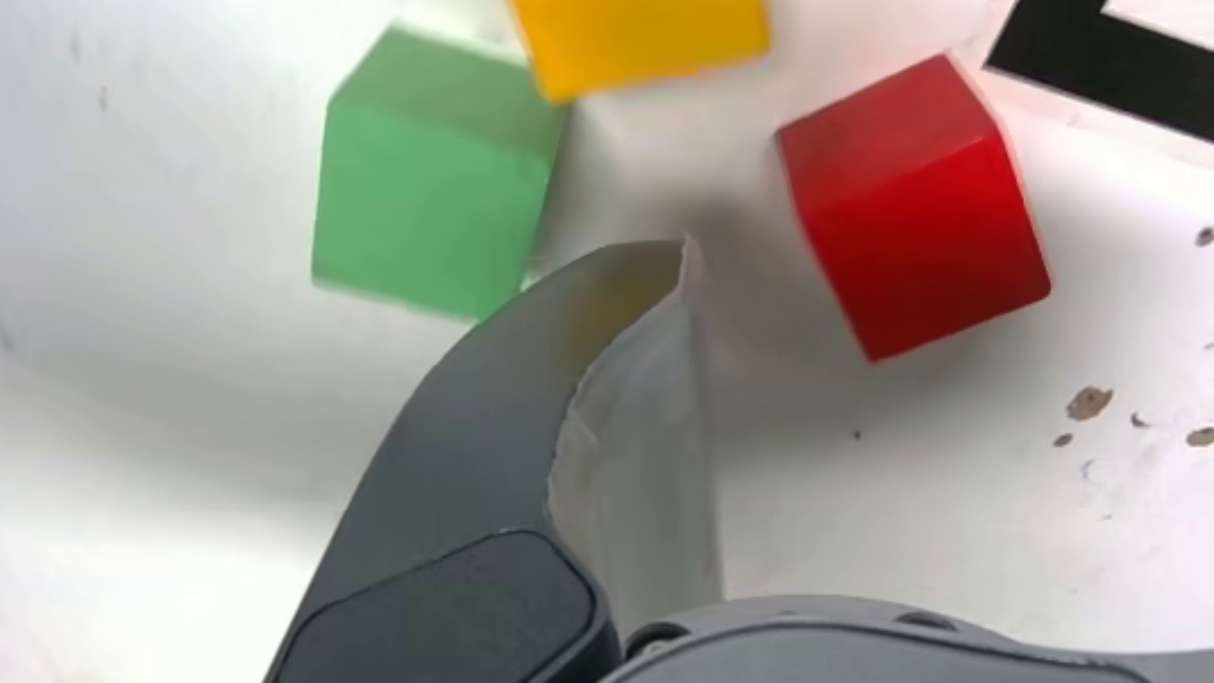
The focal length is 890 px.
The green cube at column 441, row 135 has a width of 0.039 meters.
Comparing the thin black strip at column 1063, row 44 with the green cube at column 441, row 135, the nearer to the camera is the green cube.
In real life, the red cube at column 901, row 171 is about 0.054 meters long.
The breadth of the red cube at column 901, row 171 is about 0.038 meters.
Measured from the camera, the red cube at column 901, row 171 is 0.158 meters away.
